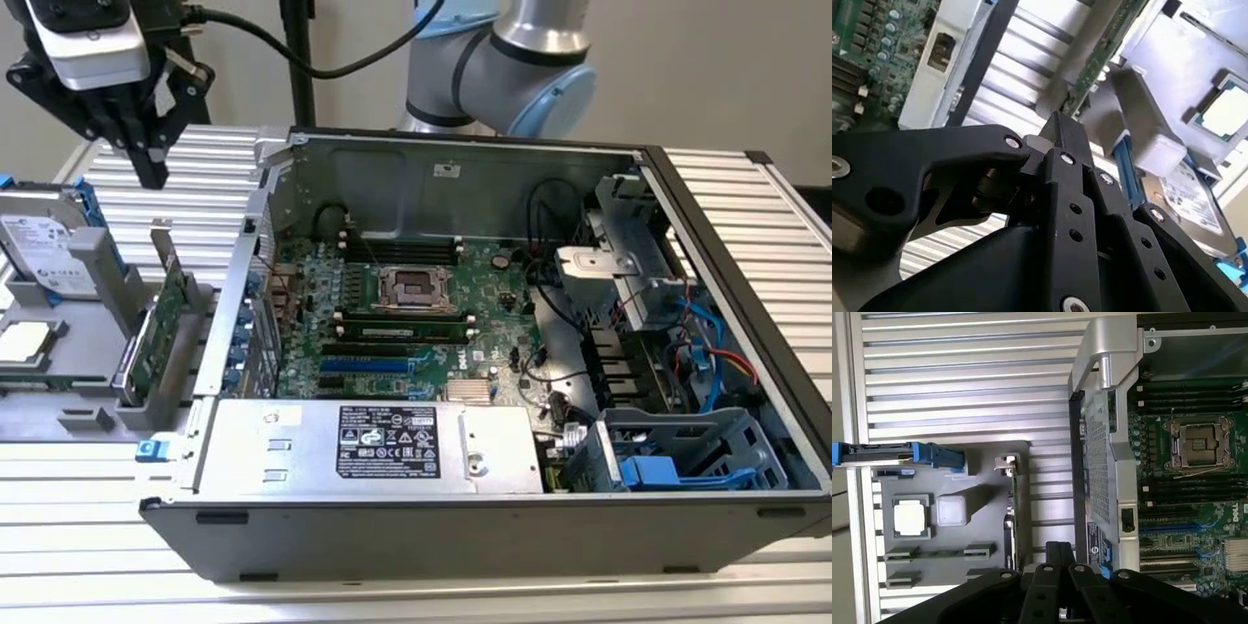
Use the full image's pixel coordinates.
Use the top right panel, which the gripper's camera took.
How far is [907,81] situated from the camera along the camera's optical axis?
353 mm

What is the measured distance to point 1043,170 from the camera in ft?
0.366

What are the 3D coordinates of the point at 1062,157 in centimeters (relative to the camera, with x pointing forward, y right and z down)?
(11.7, 0.7, 0.1)

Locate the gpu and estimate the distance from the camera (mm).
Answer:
[1120,25], 279 mm

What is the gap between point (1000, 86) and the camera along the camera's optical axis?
0.376 metres

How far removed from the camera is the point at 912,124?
20.8 cm

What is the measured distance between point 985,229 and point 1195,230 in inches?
11.01

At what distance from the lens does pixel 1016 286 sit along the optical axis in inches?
2.81

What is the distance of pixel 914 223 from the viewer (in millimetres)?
71

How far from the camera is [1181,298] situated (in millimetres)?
78

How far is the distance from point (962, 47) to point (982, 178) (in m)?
0.107

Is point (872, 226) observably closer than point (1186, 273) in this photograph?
Yes

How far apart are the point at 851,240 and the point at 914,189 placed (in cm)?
1.5

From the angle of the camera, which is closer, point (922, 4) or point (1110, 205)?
point (1110, 205)

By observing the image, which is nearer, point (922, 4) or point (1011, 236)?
point (1011, 236)

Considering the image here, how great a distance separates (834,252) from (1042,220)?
0.043 metres

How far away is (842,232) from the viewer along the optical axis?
0.065 metres

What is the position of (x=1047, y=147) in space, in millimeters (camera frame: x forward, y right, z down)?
(134, 3, -3)
